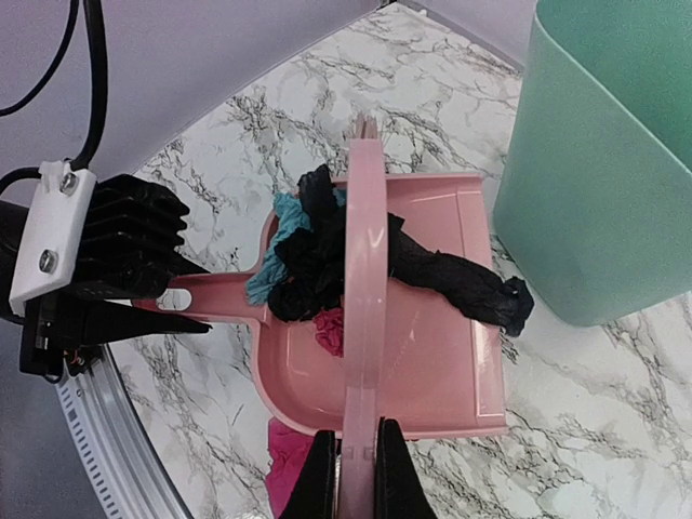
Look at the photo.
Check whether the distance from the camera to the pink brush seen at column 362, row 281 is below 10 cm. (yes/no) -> yes
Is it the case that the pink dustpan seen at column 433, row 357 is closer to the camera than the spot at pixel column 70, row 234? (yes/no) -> no
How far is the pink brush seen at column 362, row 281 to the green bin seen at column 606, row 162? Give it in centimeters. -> 16.8 cm
